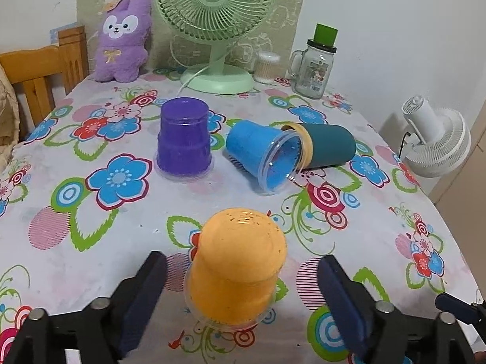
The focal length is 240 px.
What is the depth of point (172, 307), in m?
0.18
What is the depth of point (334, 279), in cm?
9.0
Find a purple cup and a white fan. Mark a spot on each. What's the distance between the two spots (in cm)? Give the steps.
Purple cup: at (183, 156), depth ≈ 26.0 cm
White fan: at (442, 131), depth ≈ 58.0 cm
Offset in the image plane ≈ 75.2 cm
Depth offset = 58.0 - 26.0 = 32.0 cm
Total distance = √(offset in the image plane² + depth offset²) = √(75.2² + 32.0²) = 81.7 cm
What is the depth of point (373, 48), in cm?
58.0
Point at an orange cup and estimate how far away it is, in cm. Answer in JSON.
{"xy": [242, 249], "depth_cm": 13.7}
